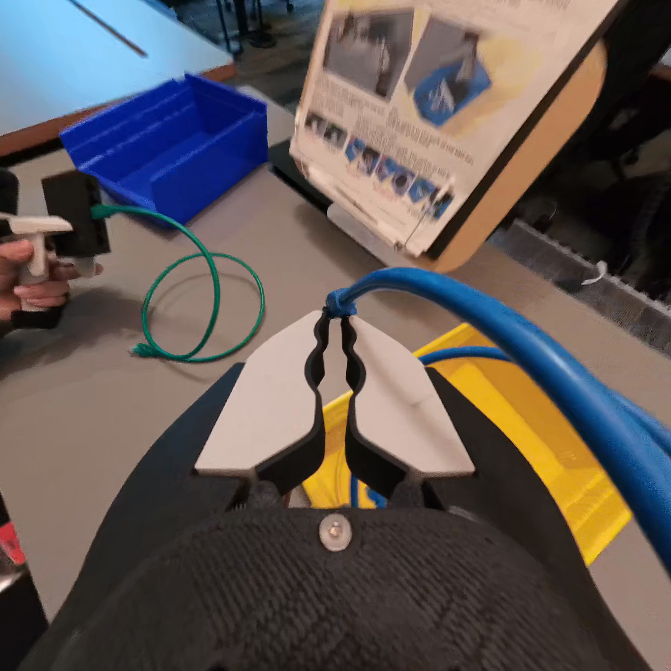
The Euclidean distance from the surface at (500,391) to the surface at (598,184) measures eighty-one inches.
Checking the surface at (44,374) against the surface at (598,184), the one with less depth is the surface at (44,374).
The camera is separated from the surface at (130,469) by thirteen inches.
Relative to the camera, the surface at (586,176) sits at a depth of sixty-six inches.
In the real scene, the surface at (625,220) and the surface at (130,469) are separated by eighty-eight inches, point to point.
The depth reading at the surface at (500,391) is fifteen inches.
